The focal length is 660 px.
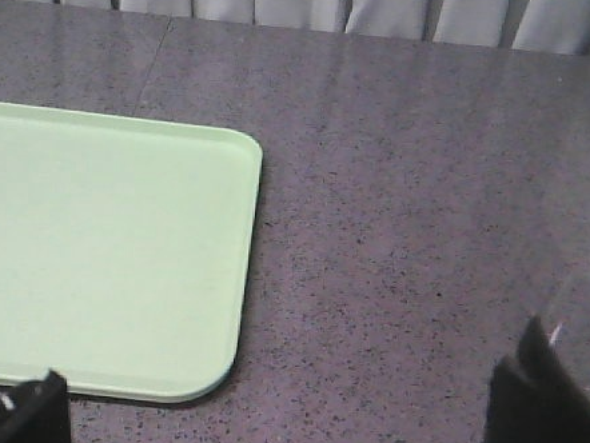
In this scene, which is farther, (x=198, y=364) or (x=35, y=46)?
(x=35, y=46)

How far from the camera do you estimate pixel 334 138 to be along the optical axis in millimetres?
563

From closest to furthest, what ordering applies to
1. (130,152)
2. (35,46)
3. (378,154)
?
(130,152) < (378,154) < (35,46)

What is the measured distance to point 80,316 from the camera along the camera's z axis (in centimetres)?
37.1

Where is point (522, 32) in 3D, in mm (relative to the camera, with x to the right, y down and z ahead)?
(242, -201, 729)

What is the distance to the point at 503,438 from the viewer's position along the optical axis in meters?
0.107

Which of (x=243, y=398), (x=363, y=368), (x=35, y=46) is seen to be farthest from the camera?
(x=35, y=46)

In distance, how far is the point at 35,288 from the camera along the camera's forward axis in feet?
1.261

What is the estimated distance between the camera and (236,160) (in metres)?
0.514

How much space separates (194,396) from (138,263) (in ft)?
0.363

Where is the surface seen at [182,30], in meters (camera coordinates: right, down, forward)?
(-0.120, -0.203, 0.699)

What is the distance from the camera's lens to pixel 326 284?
0.419 metres

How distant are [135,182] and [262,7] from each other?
1.108 feet

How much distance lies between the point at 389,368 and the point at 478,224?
16.2 cm

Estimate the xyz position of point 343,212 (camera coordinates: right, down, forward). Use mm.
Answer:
(35, -6, 481)

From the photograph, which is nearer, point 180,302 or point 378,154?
point 180,302

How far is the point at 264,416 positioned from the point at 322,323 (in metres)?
0.076

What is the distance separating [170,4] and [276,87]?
206mm

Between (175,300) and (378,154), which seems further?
(378,154)

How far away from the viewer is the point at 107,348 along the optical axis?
35.6cm

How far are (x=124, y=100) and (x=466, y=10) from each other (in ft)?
1.230

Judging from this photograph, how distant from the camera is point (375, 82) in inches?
25.61

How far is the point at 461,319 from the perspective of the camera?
40.9 centimetres
